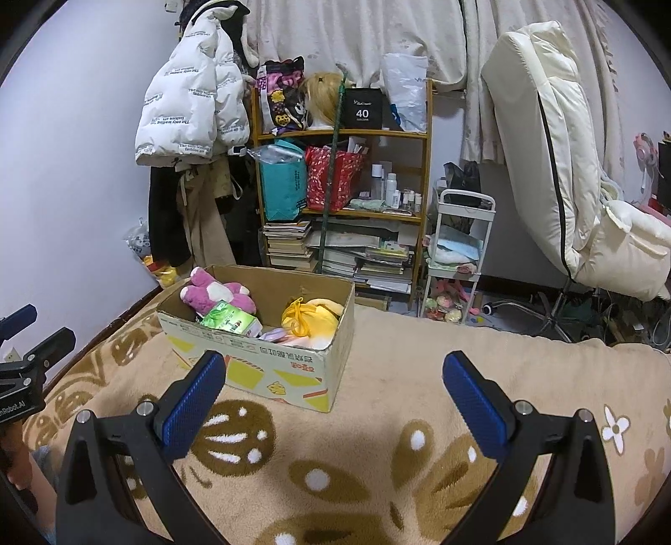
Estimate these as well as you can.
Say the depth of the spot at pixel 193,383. ~7.6cm
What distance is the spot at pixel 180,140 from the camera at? ~62.6cm
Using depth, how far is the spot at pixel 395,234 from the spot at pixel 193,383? ~107.4cm
